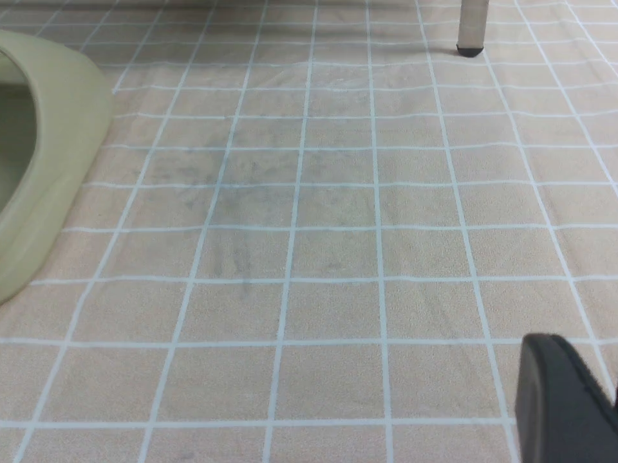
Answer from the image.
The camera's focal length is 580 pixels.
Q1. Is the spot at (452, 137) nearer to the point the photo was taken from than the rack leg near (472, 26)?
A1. yes

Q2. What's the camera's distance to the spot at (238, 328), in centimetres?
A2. I'd say 30.9 centimetres.

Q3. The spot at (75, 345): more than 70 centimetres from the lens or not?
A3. no

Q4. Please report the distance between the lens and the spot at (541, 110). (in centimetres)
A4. Roughly 44.3 centimetres from the viewpoint.

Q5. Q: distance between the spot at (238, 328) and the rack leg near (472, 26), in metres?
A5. Straight line: 0.352 metres.

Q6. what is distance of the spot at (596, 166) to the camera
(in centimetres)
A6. Maybe 38.7 centimetres.

